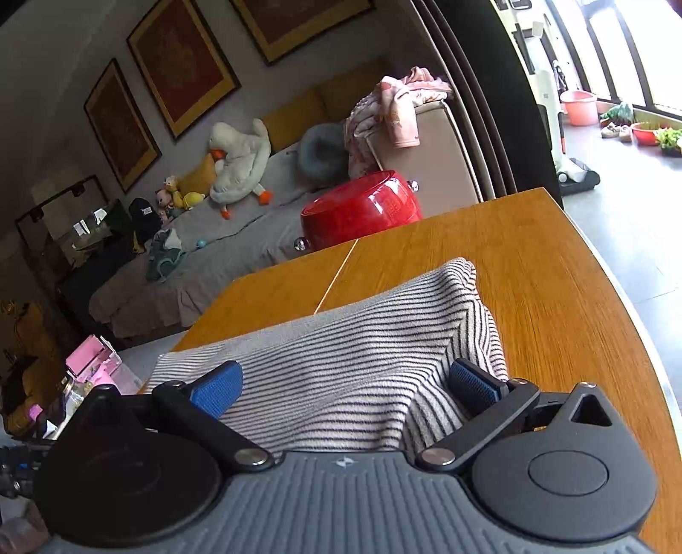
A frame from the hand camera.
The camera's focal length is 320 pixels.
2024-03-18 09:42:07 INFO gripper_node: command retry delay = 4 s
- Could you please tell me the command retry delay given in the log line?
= The command retry delay is 4 s.
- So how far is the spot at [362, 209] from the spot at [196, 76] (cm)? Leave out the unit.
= 191.8
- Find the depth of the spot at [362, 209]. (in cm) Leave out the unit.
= 60.0
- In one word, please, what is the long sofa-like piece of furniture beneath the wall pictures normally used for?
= Sitting
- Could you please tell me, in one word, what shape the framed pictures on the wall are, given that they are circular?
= Rectangular
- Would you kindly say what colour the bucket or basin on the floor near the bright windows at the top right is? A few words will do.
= Pinkish red
